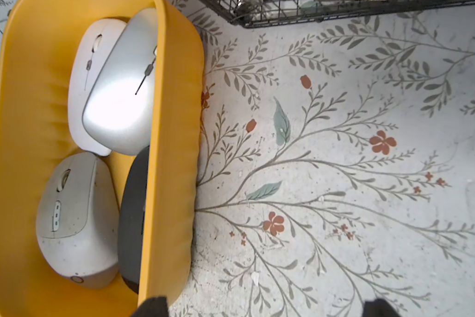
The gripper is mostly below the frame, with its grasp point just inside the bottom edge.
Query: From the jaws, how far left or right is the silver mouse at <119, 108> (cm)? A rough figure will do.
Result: Left by 12 centimetres
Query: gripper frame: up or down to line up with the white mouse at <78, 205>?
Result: Down
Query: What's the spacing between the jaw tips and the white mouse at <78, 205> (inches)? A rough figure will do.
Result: 9 inches
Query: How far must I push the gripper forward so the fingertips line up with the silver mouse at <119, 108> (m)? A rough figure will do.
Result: 0.16 metres
